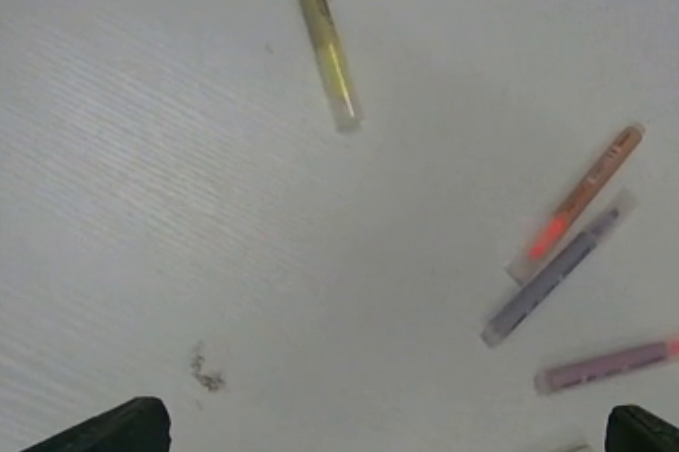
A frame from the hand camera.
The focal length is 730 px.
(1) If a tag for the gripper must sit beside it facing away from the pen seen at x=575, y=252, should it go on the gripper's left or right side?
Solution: left
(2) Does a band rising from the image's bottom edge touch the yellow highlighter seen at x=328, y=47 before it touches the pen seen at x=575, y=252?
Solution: no
